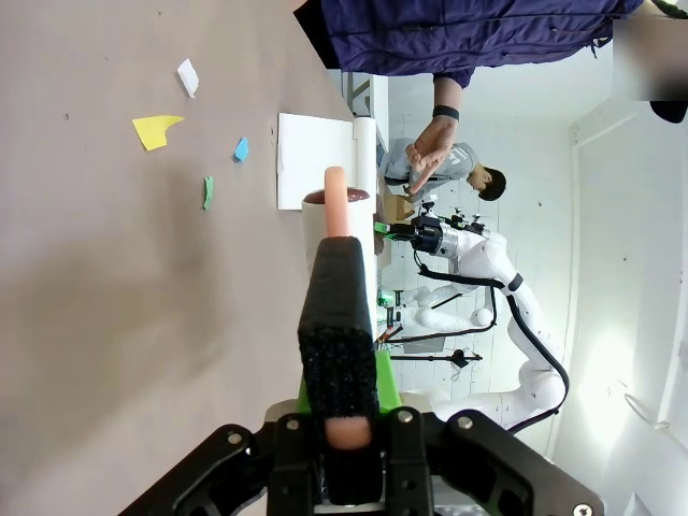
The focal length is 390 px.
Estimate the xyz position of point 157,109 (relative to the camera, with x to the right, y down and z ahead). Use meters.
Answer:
(-0.107, -0.093, 0.182)

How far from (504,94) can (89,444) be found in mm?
4055

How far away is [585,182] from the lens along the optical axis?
3392 millimetres

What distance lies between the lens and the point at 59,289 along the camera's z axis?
0.417 ft

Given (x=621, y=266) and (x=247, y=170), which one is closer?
(x=247, y=170)

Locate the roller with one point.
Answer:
[342, 220]

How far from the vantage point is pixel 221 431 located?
100 millimetres

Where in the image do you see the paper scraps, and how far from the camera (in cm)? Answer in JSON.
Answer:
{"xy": [156, 131], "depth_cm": 18.5}

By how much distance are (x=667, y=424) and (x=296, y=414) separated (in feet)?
9.568

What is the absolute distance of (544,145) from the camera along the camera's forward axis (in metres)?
3.748

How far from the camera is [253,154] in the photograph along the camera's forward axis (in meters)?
0.314

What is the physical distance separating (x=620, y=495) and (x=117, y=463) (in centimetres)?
343.7

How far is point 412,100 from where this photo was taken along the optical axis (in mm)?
4169

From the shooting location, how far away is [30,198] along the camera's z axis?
0.109m

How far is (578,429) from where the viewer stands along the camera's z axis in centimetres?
321.6

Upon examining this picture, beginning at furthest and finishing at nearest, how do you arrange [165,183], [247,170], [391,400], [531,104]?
[531,104] → [247,170] → [165,183] → [391,400]

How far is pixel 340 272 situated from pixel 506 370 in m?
4.178

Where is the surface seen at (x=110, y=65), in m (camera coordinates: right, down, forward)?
(-0.115, -0.101, 0.140)

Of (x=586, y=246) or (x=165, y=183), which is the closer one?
(x=165, y=183)
